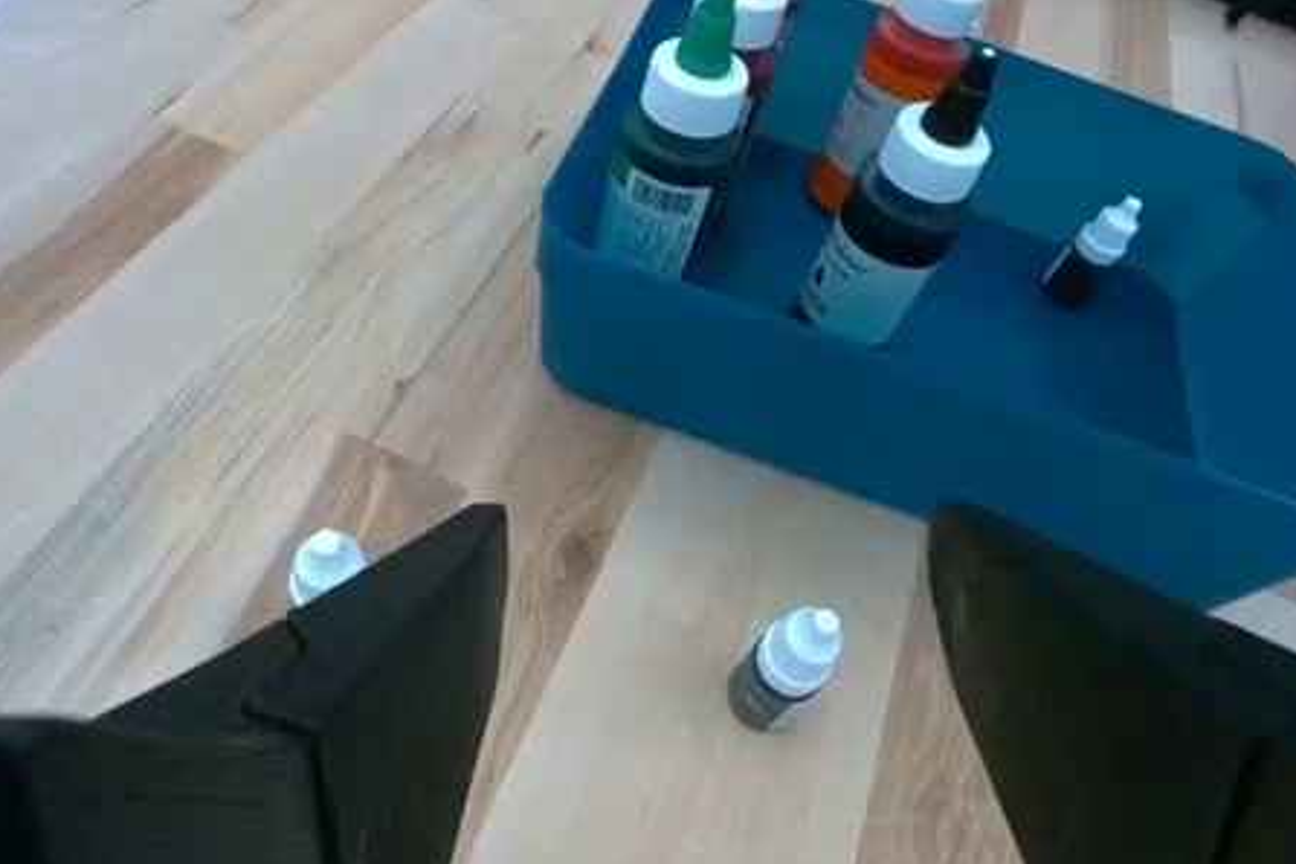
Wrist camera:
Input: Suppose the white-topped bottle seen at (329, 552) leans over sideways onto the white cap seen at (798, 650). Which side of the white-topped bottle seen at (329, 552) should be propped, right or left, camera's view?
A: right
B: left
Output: A
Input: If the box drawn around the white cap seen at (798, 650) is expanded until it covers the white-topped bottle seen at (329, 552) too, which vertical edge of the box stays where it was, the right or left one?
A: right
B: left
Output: A
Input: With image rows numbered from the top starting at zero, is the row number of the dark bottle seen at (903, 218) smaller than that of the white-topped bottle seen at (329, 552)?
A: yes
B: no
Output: A
